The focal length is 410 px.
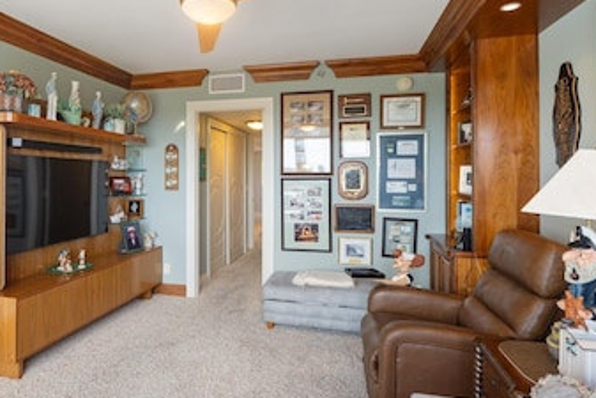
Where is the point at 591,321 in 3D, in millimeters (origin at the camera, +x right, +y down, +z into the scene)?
(950, 403, 1562)

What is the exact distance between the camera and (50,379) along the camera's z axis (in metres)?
2.47

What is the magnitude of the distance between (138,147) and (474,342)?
3.72m

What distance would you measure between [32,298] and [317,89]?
314cm

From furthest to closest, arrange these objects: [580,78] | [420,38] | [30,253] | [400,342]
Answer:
[420,38] > [30,253] > [580,78] > [400,342]

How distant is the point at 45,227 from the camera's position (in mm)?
3001

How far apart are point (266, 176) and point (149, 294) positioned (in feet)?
5.89

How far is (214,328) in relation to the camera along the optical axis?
141 inches

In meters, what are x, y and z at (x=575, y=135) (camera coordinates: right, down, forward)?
(1.45, -0.35, 2.48)

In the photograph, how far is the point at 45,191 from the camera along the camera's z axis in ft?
9.80

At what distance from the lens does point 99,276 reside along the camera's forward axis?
3.28m

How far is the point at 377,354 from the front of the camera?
2179 mm

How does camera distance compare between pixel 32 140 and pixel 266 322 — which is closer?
pixel 32 140

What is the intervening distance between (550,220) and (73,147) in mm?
3565

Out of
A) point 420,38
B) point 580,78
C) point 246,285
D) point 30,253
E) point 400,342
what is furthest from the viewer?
point 246,285

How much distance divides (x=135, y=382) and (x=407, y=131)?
126 inches

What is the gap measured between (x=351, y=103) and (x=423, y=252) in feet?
5.26

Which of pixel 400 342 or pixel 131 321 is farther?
pixel 131 321

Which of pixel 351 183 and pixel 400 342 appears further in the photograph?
pixel 351 183

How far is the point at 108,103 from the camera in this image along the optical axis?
409 cm

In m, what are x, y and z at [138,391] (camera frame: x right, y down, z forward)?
(-1.00, 1.18, 2.43)

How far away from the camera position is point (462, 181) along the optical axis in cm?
374

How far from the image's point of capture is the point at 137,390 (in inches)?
96.1
